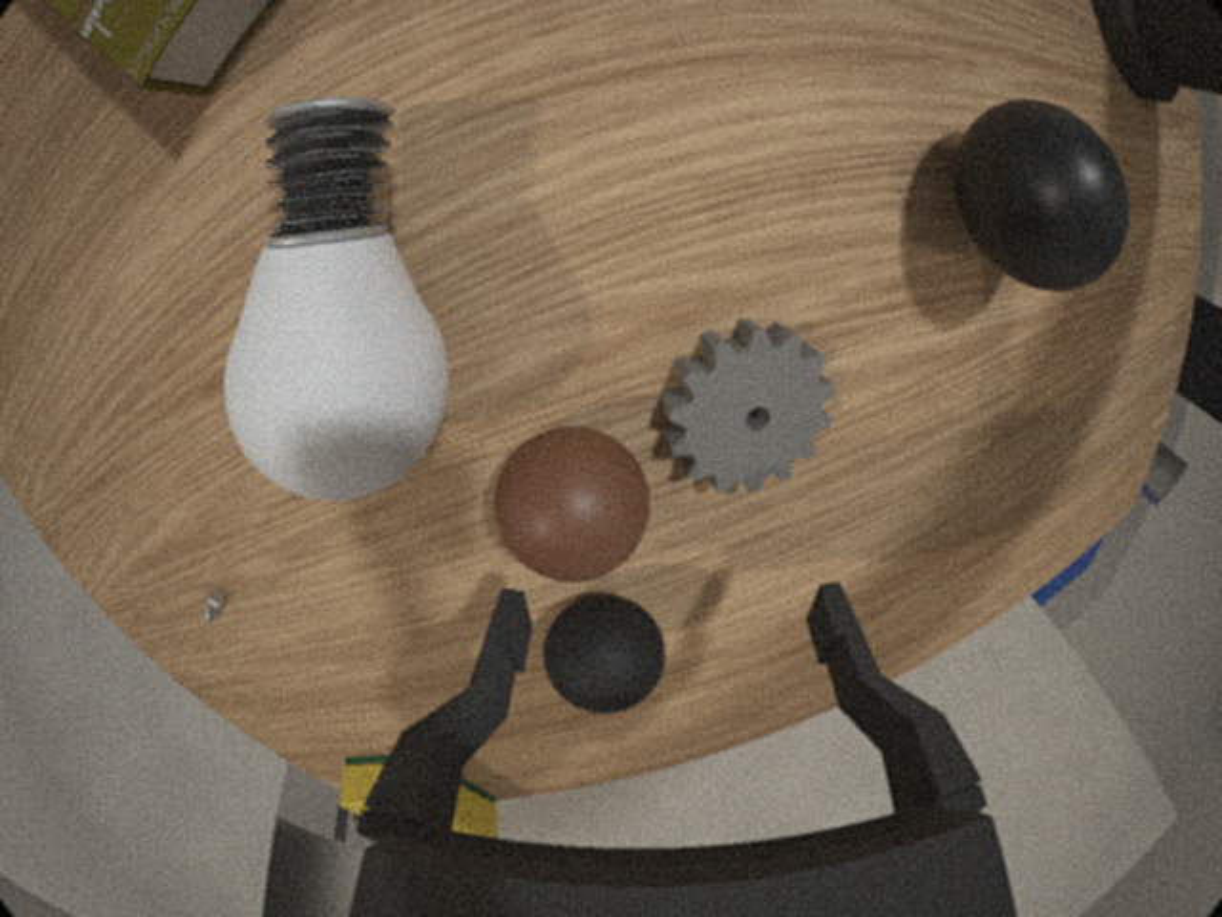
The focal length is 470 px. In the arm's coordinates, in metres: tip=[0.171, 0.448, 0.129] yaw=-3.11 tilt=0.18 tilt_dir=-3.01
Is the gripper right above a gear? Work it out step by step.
Gear: pixel (739, 390)
Going straight down, the gripper lands at: (645, 517)
Error right in the image ≈ 0.023 m
Error up in the image ≈ 0.048 m
Image right, in the arm's axes = (cos(yaw), sin(yaw)) = (cos(-3.11), sin(-3.11)) = (-1.000, -0.032)
Image up, in the arm's axes = (-sin(yaw), cos(yaw)) = (0.032, -1.000)
Move = error right · image right + error up · image up = 0.023 · (-1.000, -0.032) + 0.048 · (0.032, -1.000) = (-0.021, -0.049) m
Target = tip + move = (0.171, 0.448) + (-0.021, -0.049) = (0.150, 0.399) m
Distance to move = √((-0.021)² + (-0.049)²) = 0.053 m
Lined up (within 0.02 m)? 0.053 ≥ 0.02, so no
